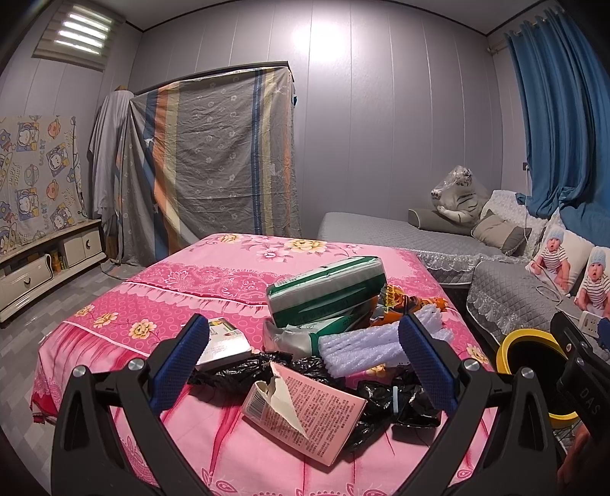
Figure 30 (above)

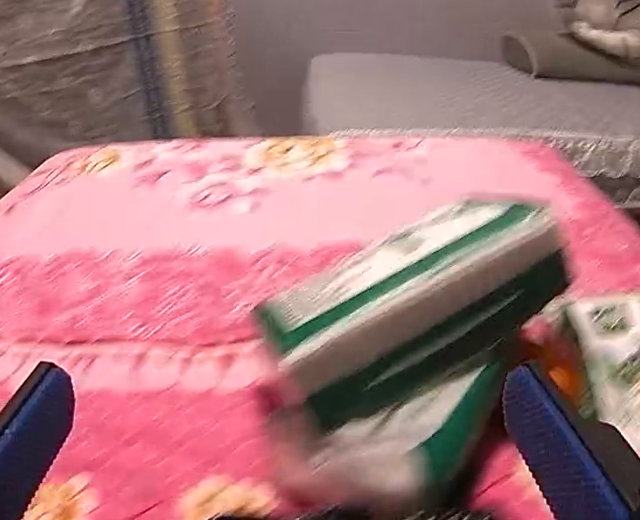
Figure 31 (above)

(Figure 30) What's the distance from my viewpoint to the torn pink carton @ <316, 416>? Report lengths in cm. 15 cm
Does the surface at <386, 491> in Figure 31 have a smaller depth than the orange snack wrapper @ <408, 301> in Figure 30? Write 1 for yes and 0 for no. 1
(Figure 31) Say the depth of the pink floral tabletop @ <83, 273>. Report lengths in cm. 44 cm
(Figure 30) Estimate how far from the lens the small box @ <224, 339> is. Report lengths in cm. 23 cm
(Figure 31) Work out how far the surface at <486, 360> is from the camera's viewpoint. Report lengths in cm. 26 cm
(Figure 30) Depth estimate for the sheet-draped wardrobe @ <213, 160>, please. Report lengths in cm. 153 cm
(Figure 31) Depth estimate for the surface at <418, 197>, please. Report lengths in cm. 55 cm
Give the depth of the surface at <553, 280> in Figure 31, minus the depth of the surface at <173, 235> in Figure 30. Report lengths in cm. -142 cm
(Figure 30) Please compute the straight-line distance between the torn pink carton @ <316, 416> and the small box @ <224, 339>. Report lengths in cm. 13 cm
